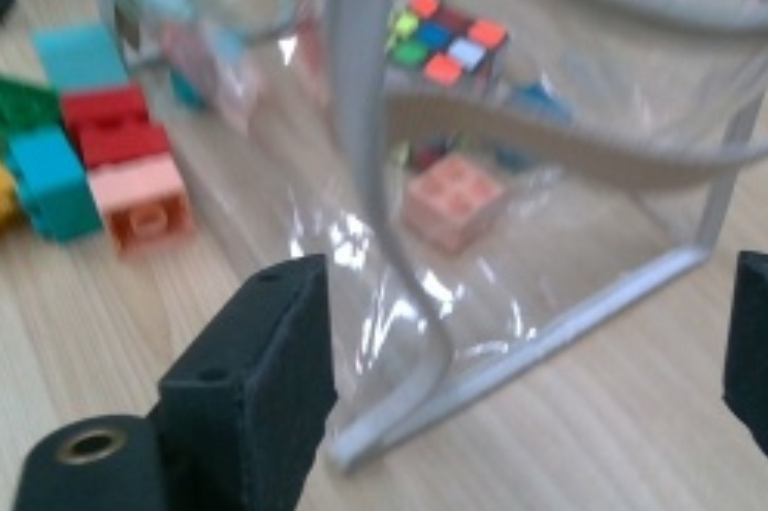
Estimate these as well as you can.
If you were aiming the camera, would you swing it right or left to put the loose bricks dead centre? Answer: left
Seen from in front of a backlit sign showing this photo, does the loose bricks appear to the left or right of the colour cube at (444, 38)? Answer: left
